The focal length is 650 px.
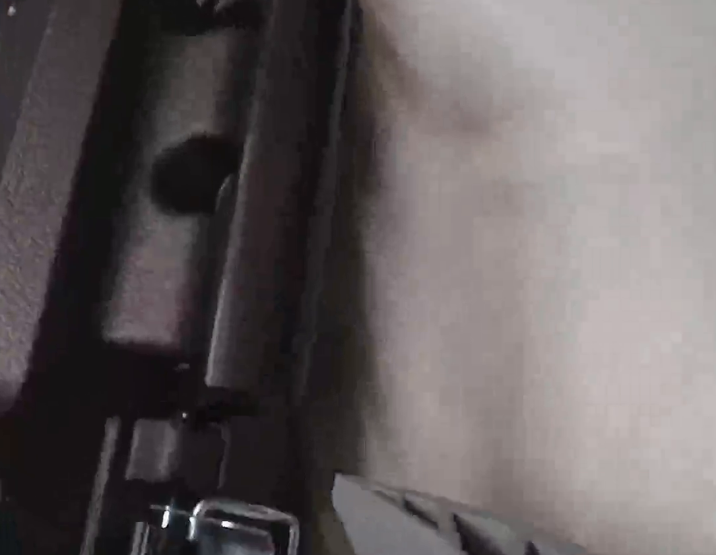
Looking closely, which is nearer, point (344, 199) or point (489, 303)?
point (489, 303)

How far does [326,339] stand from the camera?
0.21 meters

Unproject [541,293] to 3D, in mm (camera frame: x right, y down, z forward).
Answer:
(46, 4, 173)

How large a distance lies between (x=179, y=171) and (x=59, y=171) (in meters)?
0.03

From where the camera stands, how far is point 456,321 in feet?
0.61

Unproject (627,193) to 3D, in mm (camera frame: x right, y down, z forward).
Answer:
(65, -20, 168)

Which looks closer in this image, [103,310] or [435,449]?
[103,310]

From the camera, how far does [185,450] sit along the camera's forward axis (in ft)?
0.45

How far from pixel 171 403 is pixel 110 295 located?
0.094 feet

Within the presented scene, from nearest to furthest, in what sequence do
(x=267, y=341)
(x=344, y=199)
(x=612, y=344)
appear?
(x=267, y=341) → (x=612, y=344) → (x=344, y=199)

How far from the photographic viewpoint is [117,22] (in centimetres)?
15.6

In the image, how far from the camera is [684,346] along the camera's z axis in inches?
5.81

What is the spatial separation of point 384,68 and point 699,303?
5.37 inches

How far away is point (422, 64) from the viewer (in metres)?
0.23

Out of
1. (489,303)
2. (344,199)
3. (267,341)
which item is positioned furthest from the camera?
(344,199)

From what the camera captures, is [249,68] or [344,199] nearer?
[249,68]

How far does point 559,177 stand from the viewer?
0.596 feet

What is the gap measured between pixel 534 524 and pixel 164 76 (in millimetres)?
140

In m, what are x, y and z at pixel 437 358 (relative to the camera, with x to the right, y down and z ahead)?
(0.023, 0.022, 0.185)

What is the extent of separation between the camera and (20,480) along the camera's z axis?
0.12m

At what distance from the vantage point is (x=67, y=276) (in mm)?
133

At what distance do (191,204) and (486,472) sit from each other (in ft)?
0.32

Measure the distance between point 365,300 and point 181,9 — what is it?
0.10m
